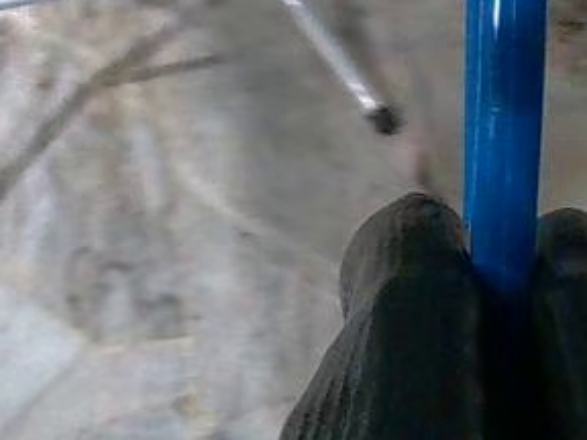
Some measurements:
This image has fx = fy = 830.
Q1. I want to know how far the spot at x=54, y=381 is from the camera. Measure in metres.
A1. 0.871 metres

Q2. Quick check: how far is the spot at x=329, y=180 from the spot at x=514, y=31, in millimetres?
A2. 857 millimetres

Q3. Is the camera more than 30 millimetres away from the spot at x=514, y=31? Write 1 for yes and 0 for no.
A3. 1

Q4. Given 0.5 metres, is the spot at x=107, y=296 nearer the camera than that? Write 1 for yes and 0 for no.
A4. 0

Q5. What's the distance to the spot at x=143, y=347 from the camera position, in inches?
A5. 34.3 inches

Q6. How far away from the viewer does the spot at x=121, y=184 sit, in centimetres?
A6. 96.7 centimetres

